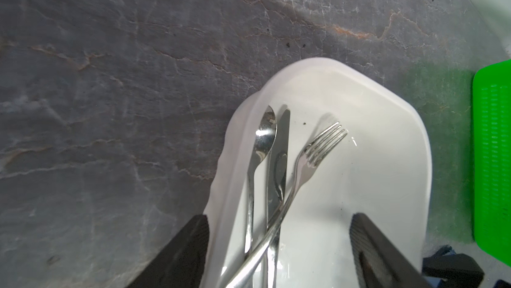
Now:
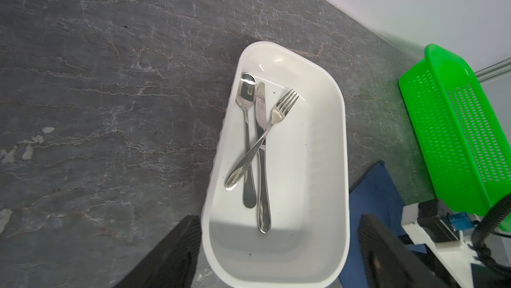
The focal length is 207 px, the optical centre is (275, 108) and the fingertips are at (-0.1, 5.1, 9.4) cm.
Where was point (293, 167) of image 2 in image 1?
[319, 252]
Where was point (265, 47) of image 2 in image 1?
[317, 71]
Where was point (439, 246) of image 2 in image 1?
out of view
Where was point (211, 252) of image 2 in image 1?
out of view
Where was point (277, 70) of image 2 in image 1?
[319, 90]
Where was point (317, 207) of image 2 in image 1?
out of view
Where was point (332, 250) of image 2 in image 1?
out of view
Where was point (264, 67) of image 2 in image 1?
[296, 89]
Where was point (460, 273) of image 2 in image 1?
out of view
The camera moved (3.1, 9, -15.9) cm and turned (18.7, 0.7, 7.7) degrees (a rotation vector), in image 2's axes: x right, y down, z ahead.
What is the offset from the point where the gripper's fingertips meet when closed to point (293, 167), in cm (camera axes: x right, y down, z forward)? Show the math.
Same point in image 1: (319, 252)
Lens distortion: small
Corrected for the turn = (319, 252) rotated by (-18.7, -0.7, -7.7) degrees = (364, 375)
Shift in y = 375 - 167 = 208 px
Pixels from centre = 375 - 108 = 267 px
Depth = (focal length × move down - pixels from centre × move ahead) / shift = (207 × 9 - 267 × (-15.9)) / 208 = (1863 - (-4245.3)) / 208 = 6108.3 / 208 = 29.4 cm
Right of the camera ≈ 2.6 cm
Down from the camera ≈ 7.8 cm
Offset = (right, down, depth) - fingertips = (2.6, 7.8, 29.4) - (-0.1, 5.1, 9.4) = (2.7, 2.7, 20.0) cm
Between the fingers? no
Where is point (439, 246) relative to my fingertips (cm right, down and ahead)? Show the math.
Same point in image 1: out of view, so can't triangulate
Depth ≈ 22.4 cm
Right of the camera ≈ 17.8 cm
Down from the camera ≈ 13.9 cm
Offset = (right, down, depth) - fingertips = (17.8, 13.9, 22.4) - (-0.1, 5.1, 9.4) = (17.9, 8.8, 13.0) cm
Between the fingers? no
